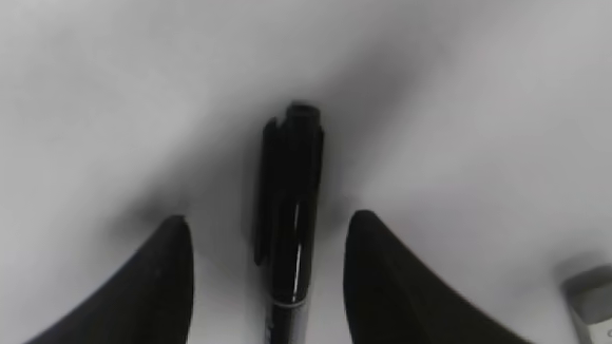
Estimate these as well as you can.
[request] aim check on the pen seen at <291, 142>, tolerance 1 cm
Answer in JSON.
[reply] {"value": false}
